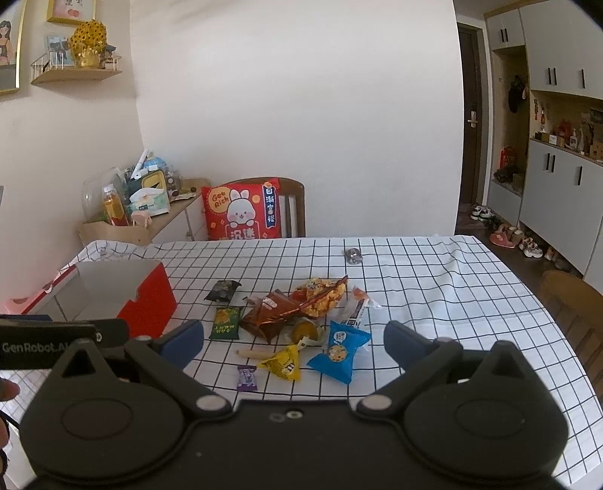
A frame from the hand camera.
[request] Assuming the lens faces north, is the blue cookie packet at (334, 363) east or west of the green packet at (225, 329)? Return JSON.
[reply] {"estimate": "east"}
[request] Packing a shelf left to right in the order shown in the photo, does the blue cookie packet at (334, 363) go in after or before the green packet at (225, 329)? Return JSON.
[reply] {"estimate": "after"}
